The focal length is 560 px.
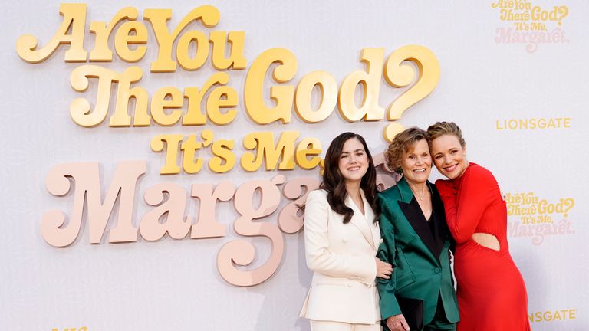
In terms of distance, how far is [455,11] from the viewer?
2.91 metres

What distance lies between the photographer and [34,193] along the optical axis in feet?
8.36

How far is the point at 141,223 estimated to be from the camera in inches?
102

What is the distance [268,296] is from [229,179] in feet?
1.98

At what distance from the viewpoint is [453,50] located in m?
2.91

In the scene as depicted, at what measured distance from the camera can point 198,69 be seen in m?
2.67

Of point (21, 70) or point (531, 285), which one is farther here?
point (531, 285)

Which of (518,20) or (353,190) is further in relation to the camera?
(518,20)

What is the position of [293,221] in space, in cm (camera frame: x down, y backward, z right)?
(27, -271, -1)

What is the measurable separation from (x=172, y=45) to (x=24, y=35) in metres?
0.65

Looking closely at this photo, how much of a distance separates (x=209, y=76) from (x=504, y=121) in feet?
5.13

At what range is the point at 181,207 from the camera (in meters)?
2.61

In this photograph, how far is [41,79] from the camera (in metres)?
2.55

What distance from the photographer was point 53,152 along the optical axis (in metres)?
2.56

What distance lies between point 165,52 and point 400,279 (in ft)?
4.85

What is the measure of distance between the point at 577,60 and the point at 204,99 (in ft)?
6.68

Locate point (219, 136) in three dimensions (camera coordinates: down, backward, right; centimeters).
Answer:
(-14, -269, -36)

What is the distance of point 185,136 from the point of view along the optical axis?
2.66 meters

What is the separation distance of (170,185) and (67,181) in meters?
0.46

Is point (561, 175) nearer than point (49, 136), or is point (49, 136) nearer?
point (49, 136)

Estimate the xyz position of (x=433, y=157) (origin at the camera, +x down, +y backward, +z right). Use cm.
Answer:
(-4, -248, 62)
